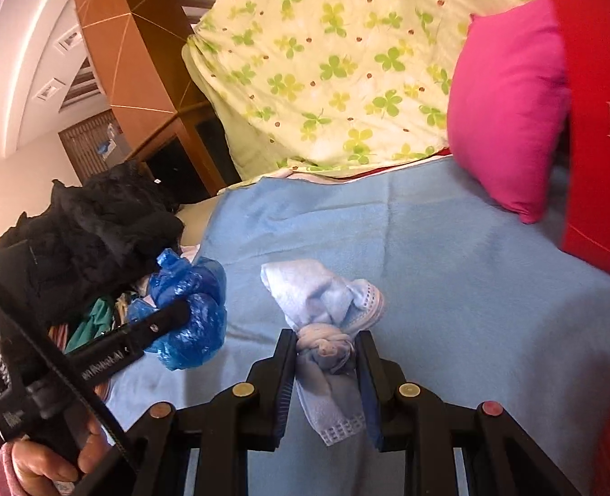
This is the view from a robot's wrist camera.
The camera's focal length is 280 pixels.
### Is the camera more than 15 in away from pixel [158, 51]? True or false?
True

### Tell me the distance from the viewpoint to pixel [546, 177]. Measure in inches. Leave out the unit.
10.4

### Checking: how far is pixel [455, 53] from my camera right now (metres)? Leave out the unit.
0.525

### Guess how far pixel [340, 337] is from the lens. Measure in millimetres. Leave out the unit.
113

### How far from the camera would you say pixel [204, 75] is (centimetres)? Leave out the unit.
91.3

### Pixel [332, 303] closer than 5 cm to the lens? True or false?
False

